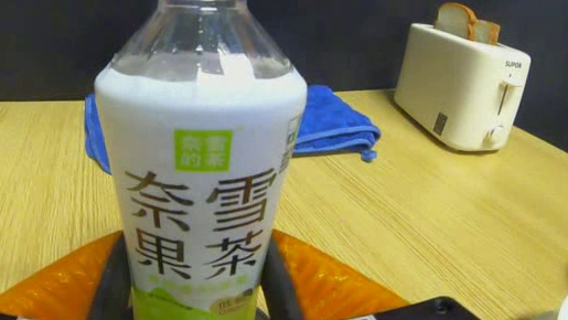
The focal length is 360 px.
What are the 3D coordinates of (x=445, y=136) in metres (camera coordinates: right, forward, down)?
(0.159, 0.322, -0.017)

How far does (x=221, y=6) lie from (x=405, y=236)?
0.197 m

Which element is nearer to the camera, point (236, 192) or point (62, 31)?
point (236, 192)

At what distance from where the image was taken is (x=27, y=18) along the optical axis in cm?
22.4

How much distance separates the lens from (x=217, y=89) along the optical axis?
0.074 m

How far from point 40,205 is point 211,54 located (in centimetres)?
18.5

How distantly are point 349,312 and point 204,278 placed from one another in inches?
1.82

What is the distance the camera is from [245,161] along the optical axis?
0.085 meters

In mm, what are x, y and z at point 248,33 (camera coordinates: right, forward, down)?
(-8, 84, -36)

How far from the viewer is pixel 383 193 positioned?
0.867 feet

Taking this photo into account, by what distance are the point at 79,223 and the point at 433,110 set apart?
1.055 ft

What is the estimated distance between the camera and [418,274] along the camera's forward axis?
18.8 cm

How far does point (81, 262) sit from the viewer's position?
107 mm

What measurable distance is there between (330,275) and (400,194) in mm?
165

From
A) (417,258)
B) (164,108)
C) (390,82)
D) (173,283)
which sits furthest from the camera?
(390,82)

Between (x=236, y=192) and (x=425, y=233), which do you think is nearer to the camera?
(x=236, y=192)

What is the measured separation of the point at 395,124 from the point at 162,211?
346 mm

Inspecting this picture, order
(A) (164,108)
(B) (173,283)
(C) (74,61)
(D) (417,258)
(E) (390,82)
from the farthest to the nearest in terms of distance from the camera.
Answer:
(E) (390,82) → (C) (74,61) → (D) (417,258) → (B) (173,283) → (A) (164,108)

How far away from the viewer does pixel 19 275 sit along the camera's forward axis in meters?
0.136

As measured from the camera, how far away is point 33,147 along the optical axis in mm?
235

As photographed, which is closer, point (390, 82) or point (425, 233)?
point (425, 233)

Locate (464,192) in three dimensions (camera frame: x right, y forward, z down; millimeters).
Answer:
(154, 271, 39)

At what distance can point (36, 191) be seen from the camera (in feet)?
0.641
